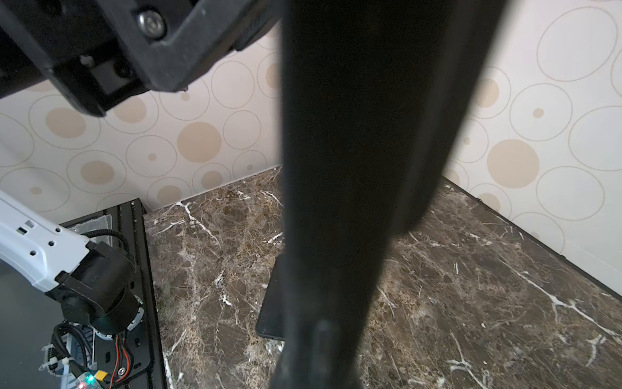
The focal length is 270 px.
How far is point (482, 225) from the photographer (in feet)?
1.943

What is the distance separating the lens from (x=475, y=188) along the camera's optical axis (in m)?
0.686

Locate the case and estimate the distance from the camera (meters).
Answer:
(272,308), 0.458 meters

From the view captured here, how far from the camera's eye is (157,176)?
67.8 centimetres

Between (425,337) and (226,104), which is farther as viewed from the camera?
(226,104)

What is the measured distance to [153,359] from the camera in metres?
0.410

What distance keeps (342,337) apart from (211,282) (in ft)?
1.700

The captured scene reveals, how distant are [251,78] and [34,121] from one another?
426 millimetres

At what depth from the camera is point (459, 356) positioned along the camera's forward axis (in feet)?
1.319

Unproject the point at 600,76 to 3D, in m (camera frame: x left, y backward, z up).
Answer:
(-0.473, -0.433, 0.180)

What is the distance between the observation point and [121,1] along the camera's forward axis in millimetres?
80

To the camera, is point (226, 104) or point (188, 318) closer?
point (188, 318)

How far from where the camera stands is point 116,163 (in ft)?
2.030

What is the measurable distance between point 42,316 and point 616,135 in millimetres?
1005

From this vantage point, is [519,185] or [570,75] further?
[519,185]

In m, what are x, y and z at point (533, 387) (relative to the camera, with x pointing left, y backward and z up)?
(-0.313, -0.371, -0.255)

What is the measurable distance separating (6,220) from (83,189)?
0.346 meters

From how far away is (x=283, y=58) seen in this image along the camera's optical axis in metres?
0.034
